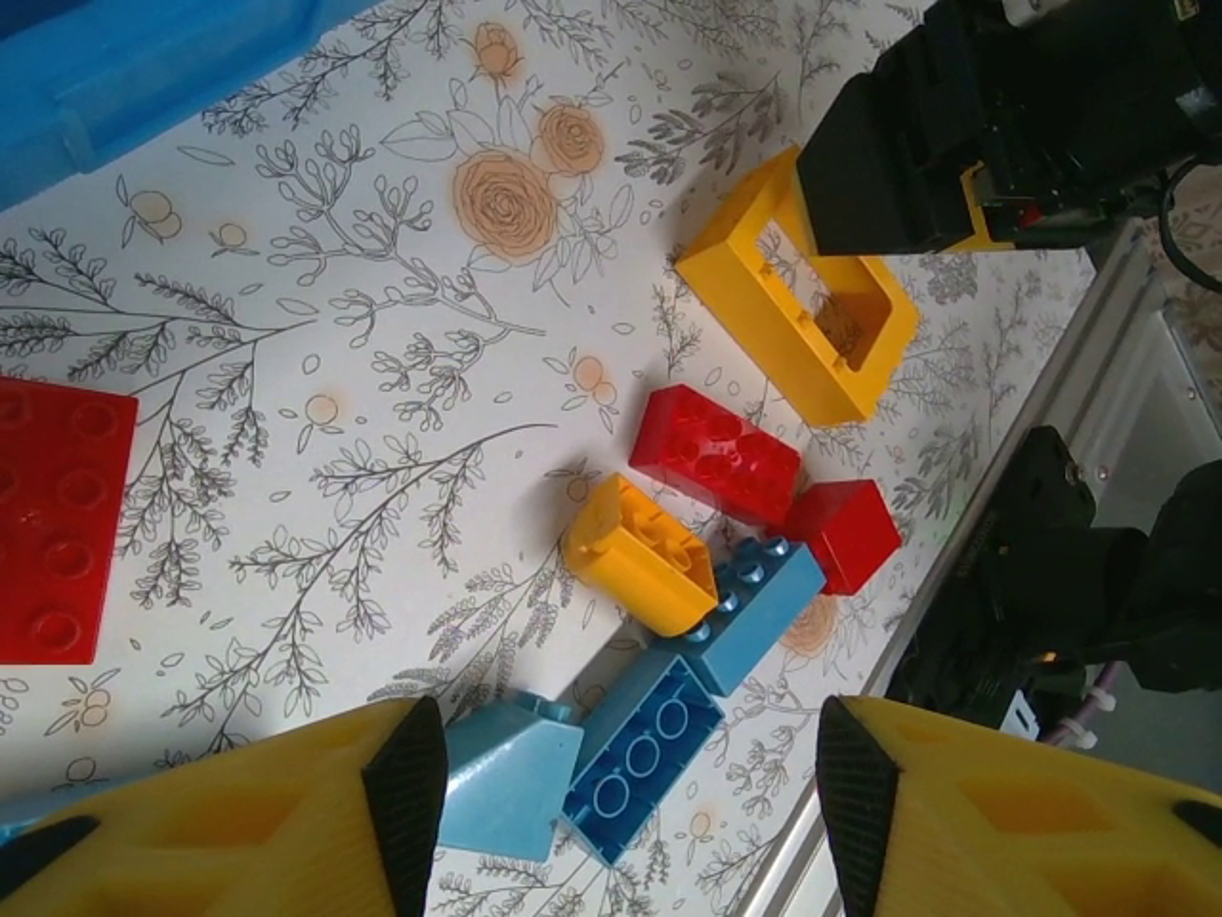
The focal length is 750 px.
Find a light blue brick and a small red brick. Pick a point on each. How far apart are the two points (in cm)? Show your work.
Light blue brick: pixel (501, 776), depth ≈ 20.6 cm
Small red brick: pixel (846, 530), depth ≈ 29.1 cm
Gap across the image ≈ 13.6 cm
Depth gap = 29.1 - 20.6 = 8.5 cm
Distance = sqrt(gap across the image^2 + depth gap^2) = sqrt(13.6^2 + 8.5^2) = 16.0 cm
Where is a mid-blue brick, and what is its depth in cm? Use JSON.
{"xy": [768, 595], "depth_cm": 26.6}
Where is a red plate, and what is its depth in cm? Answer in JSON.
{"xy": [58, 516], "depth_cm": 16.8}
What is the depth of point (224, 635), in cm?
20.1
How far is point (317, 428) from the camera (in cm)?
21.9
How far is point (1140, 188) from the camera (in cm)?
23.2
